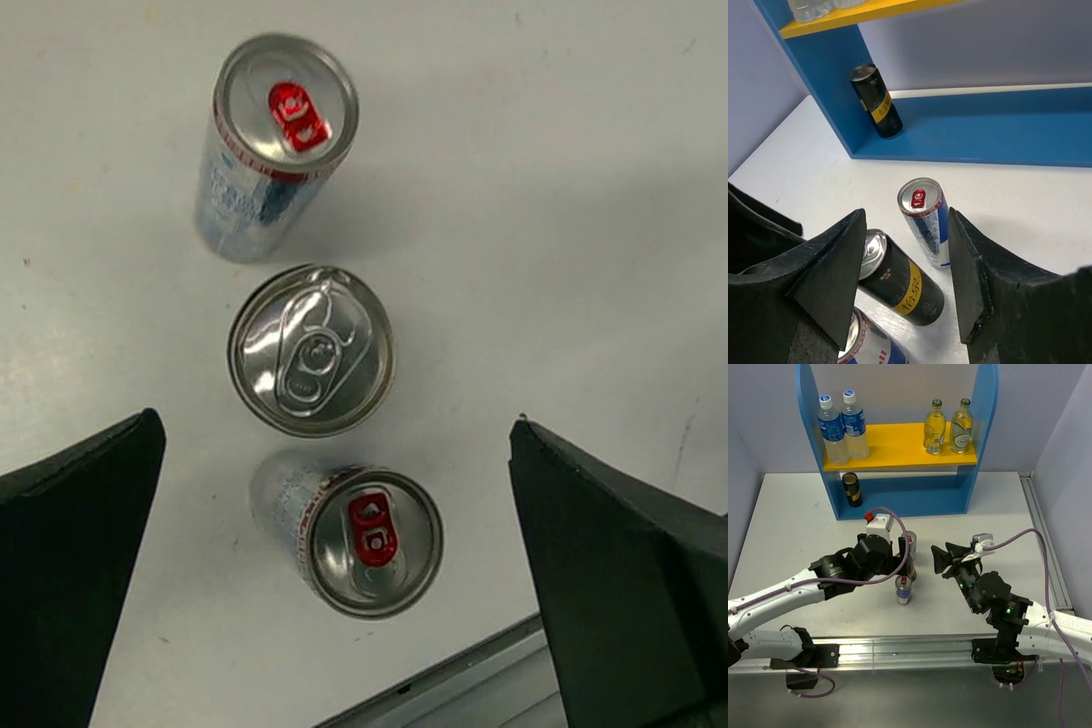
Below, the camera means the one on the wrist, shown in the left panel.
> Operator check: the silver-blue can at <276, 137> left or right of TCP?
left
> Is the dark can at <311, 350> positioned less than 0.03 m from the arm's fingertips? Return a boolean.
False
